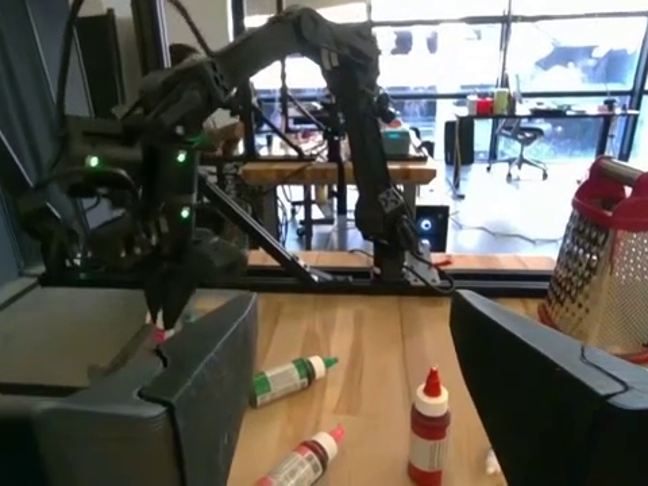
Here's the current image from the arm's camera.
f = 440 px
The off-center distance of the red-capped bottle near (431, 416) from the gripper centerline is 3 in right.
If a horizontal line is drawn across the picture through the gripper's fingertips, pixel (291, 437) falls below it.
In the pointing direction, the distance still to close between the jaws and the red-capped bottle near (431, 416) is 8 in.
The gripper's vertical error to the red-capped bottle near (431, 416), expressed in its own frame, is 9 in down.
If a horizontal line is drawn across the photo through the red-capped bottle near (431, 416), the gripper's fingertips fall above it.
